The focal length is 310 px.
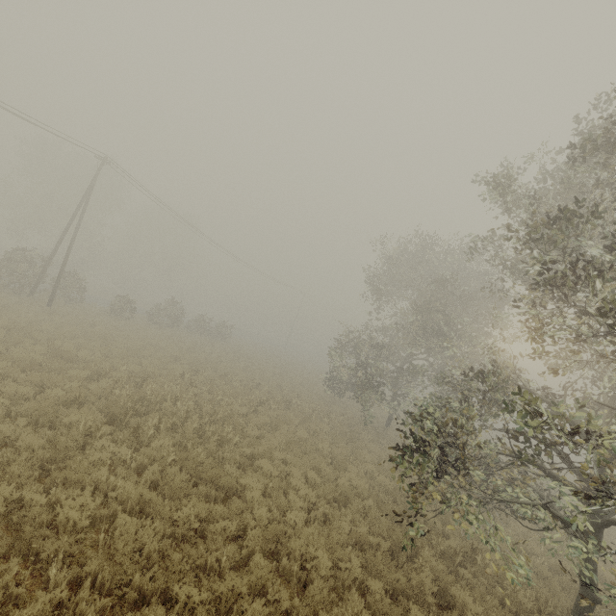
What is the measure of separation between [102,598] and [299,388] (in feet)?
71.0

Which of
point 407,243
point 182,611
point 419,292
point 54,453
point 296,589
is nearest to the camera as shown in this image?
point 182,611

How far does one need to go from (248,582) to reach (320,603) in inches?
53.5

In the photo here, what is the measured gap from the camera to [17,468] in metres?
6.39

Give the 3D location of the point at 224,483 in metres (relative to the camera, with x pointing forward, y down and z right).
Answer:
(8.24, 4.70, -2.23)

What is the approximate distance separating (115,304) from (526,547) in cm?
3160

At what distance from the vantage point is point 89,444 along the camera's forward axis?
26.9 ft

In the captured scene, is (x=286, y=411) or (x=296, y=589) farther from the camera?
(x=286, y=411)

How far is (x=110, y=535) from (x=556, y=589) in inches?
468

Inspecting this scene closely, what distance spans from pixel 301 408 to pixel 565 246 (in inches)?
633

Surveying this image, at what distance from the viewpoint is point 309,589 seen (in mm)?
5898

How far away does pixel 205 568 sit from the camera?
5871 millimetres

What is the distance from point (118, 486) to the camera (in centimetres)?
656

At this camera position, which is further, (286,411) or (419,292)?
(419,292)

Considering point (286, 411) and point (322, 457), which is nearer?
point (322, 457)

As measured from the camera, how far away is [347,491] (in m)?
10.1

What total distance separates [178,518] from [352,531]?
4819 mm

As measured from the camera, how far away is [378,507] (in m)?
9.81

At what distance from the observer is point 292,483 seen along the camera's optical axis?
9594 mm

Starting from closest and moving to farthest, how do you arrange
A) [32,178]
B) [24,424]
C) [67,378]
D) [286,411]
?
1. [24,424]
2. [67,378]
3. [286,411]
4. [32,178]

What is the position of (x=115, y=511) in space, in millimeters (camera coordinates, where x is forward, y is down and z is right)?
(6355, 4201, -3962)

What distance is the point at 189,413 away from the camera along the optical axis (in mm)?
11664
